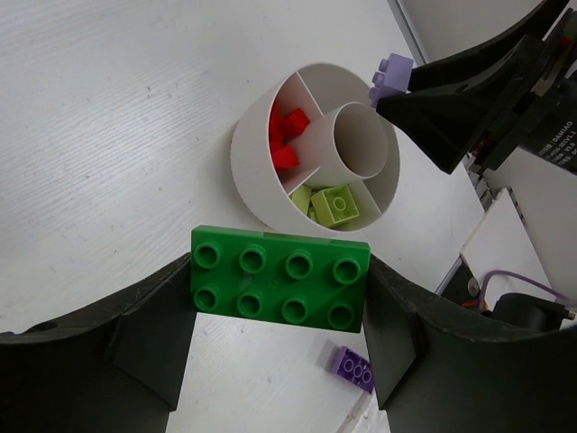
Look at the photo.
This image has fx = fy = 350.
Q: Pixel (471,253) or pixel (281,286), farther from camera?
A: pixel (471,253)
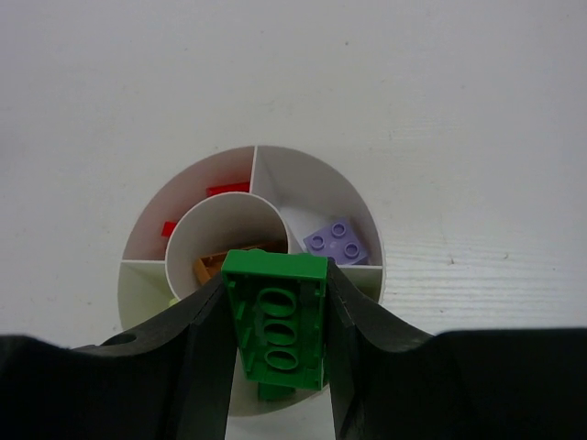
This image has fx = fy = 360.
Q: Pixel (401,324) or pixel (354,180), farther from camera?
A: pixel (354,180)
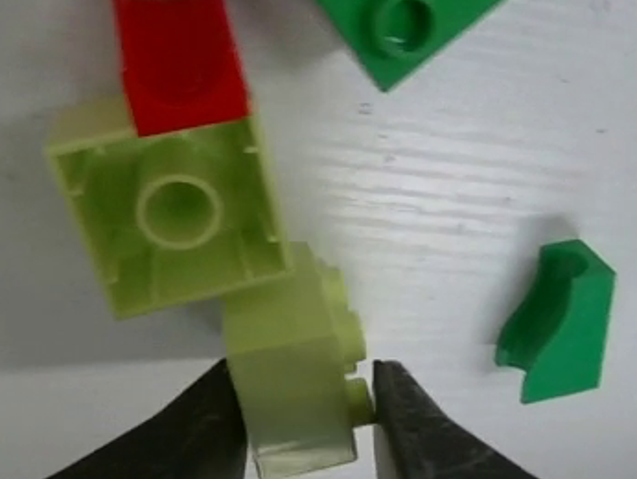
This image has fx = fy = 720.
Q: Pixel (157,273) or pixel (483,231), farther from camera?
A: pixel (483,231)
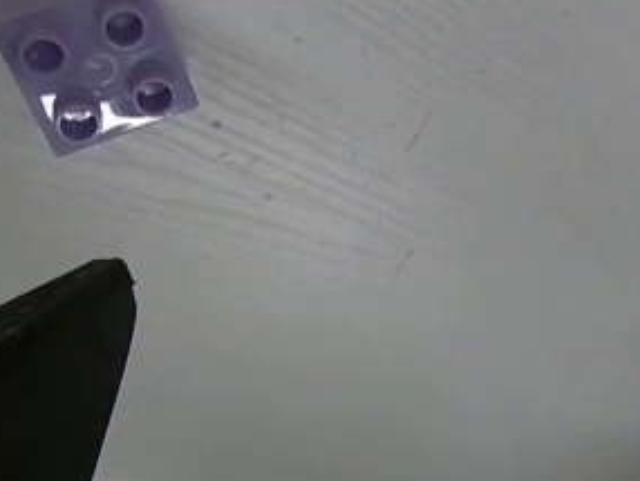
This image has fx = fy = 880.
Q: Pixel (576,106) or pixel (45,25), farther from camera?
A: pixel (576,106)
